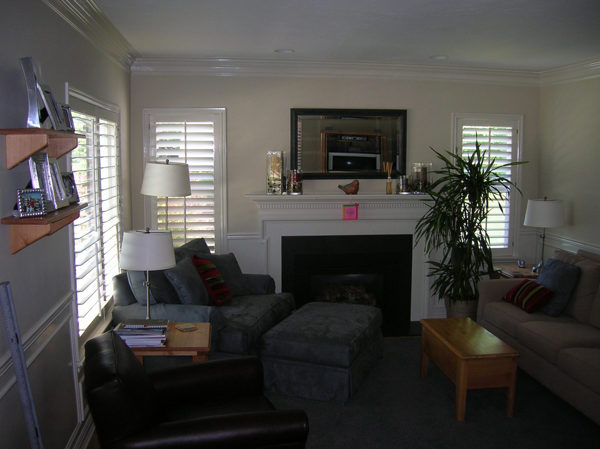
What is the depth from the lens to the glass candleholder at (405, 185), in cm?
539.7
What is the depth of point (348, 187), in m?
5.232
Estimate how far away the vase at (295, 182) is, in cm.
550.1
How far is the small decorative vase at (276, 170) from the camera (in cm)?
546.5
